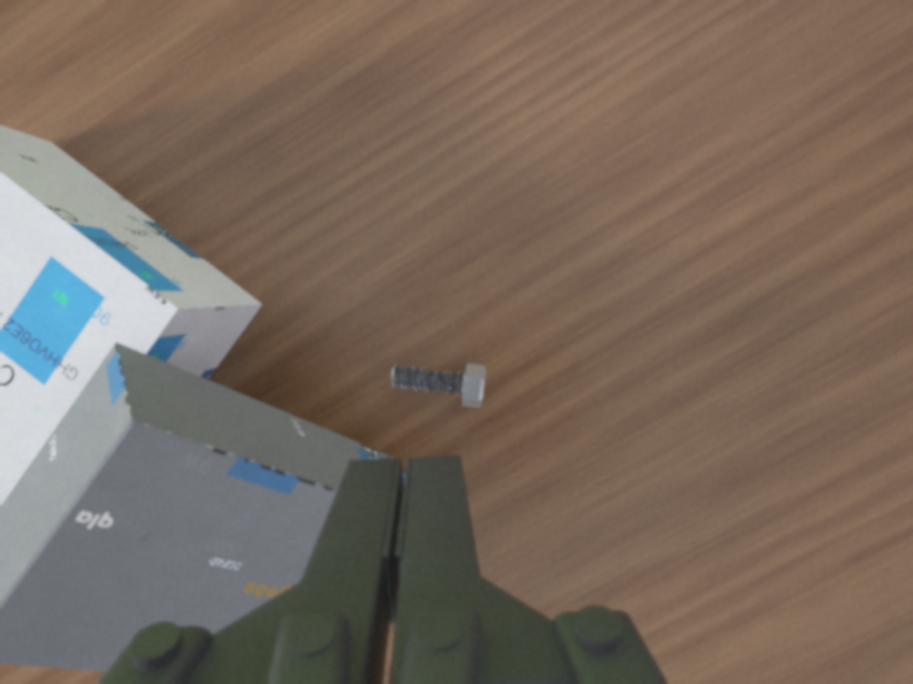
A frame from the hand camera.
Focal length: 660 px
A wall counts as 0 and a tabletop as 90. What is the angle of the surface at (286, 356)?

~90 deg

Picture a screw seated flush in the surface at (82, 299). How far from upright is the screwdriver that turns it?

~0 deg

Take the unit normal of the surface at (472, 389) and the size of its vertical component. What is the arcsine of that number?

~89 deg

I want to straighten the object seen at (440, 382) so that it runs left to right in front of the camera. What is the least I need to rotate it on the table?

~7 deg

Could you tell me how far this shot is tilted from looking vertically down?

~6 deg

